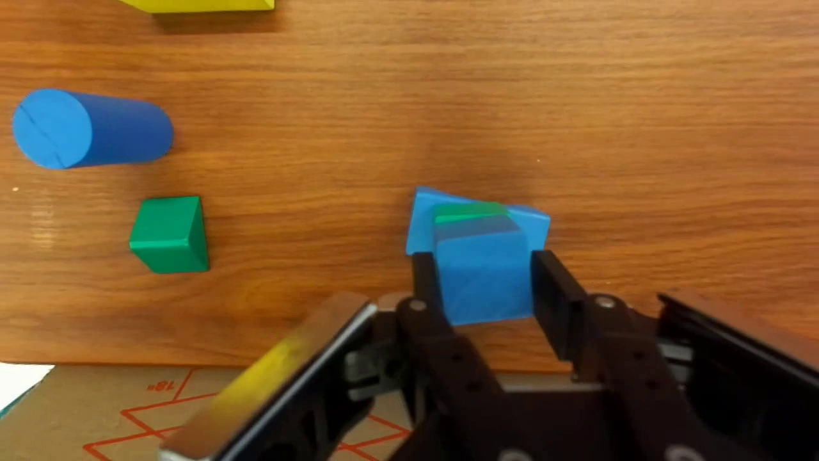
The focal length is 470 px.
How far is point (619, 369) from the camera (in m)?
0.09
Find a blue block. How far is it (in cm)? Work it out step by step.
Location: (78, 130)
Edges: (88, 165), (97, 95)
Apparent size = sqrt((97 - 88)^2 + (165 - 95)^2) = 71 px
Actual size ≈ 2.9 cm
Depth = focal length * actual size / apparent size = 470 * 2.9 / 71 = 19.2 cm
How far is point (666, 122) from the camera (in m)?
0.23
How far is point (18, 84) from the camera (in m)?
0.23
